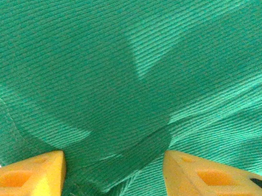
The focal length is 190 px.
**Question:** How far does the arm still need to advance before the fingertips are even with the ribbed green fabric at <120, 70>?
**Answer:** 0.4 inches

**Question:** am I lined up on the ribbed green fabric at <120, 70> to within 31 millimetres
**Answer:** nope

